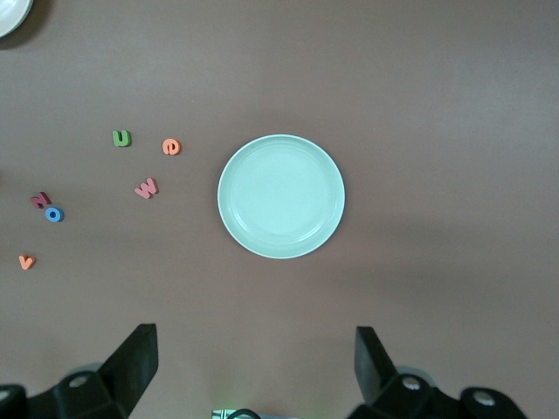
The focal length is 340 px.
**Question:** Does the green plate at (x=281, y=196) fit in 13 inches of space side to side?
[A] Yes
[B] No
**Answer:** [A]

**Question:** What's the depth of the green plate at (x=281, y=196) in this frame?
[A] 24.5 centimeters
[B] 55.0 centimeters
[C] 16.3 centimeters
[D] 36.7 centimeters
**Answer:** [B]

